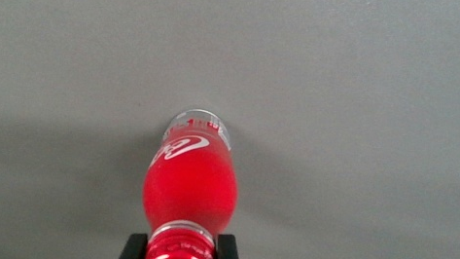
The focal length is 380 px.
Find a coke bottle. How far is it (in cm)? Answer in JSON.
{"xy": [191, 189], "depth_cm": 17.3}
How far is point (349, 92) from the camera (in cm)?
29.6
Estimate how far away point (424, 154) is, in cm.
30.6
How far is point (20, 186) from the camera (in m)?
0.32
